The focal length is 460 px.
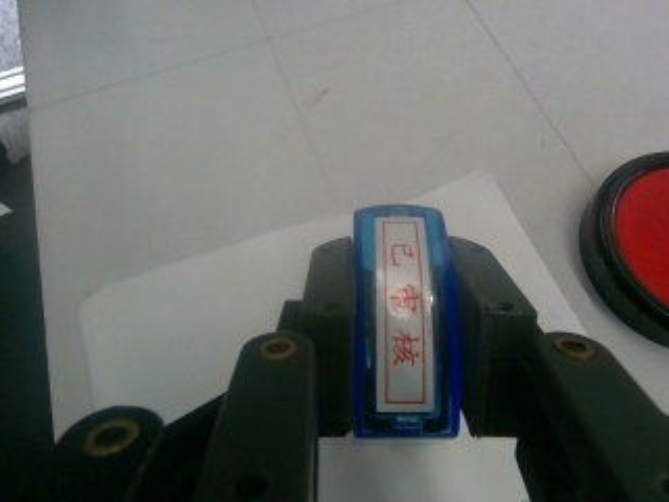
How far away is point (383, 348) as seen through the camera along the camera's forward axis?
0.085 metres

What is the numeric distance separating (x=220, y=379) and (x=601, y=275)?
12.6 centimetres

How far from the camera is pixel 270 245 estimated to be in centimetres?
16.3

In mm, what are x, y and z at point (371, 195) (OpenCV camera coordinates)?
(14, -21, 169)

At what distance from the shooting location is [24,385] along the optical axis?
0.158m

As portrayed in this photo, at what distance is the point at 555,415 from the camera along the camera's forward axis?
5.9 centimetres

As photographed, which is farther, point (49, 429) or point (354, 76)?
point (354, 76)

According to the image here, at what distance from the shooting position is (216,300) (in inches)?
6.15

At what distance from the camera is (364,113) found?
184 millimetres

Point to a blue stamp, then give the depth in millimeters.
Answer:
(406, 314), 86 millimeters

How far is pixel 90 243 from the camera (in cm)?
17.0

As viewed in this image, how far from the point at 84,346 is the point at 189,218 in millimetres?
55

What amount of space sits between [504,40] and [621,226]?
10.1cm

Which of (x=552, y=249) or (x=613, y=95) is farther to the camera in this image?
(x=613, y=95)

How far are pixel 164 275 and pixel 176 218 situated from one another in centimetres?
2.3

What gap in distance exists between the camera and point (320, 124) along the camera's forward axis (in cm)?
18.3

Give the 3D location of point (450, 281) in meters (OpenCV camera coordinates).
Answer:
(0.023, 0.006, 0.089)

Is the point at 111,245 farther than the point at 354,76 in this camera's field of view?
No
